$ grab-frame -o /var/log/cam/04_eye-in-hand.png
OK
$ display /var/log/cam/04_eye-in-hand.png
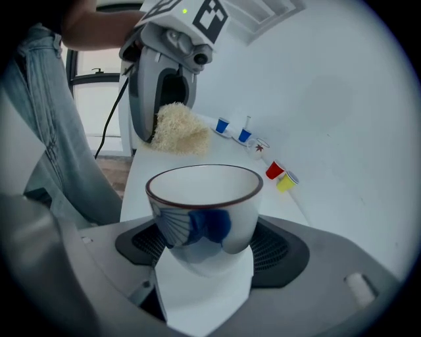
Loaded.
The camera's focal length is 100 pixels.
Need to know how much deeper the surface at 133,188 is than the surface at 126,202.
2.7 cm

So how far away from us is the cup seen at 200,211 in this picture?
3.8 cm

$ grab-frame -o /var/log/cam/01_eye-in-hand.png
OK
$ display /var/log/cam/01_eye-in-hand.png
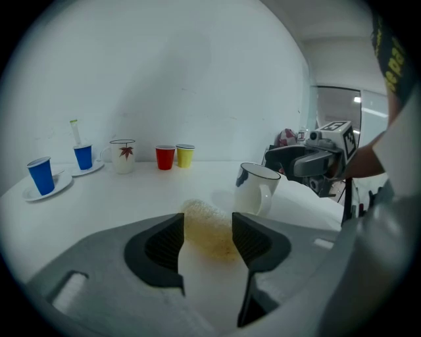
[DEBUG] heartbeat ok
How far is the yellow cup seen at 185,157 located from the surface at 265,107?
64.9 cm

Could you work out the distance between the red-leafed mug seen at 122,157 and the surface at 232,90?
55.6 cm

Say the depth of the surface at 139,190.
21.1 cm

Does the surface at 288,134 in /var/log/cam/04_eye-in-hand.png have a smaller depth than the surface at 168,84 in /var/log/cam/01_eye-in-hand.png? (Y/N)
N

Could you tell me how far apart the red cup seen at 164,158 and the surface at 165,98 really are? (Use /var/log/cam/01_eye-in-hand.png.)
24.4 cm

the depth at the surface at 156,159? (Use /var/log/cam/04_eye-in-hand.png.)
27.0 cm

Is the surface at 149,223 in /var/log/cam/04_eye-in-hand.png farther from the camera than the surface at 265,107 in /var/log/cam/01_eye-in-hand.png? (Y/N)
N

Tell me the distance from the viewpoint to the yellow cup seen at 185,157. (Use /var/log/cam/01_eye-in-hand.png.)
36.0 cm

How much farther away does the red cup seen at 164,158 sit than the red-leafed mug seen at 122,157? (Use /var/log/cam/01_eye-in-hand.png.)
8.8 cm

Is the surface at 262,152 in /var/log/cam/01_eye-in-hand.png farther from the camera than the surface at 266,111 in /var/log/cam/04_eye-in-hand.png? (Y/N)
Y

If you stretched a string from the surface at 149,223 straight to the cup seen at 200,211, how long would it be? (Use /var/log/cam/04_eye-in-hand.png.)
4.9 cm

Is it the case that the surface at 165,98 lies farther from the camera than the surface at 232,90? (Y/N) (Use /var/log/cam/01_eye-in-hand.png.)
N

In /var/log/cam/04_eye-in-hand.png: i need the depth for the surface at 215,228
4.1 cm

